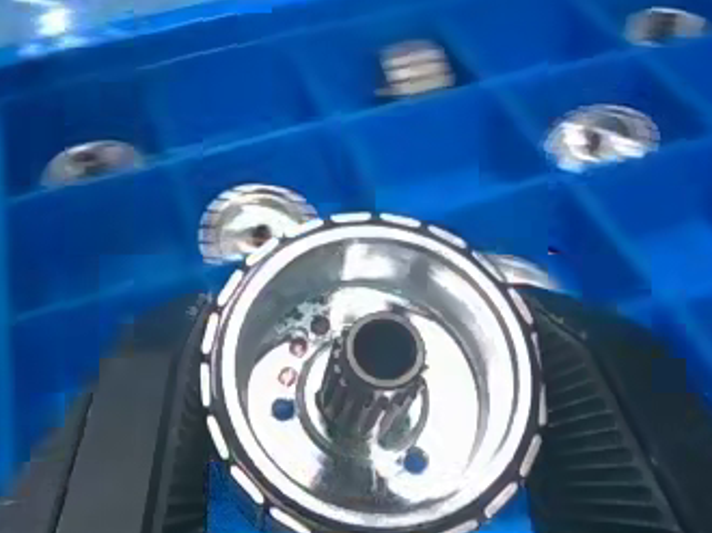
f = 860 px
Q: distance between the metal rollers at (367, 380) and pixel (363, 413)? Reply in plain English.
Approximately 0.6 cm.
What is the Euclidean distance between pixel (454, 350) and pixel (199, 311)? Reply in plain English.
Straight line: 2.7 cm.
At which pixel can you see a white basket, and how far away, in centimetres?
I can't find the white basket in this picture.
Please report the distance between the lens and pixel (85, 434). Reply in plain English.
Somewhere near 7.0 cm.
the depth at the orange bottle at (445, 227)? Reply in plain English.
I can't answer that: there isn't an orange bottle in the photo.
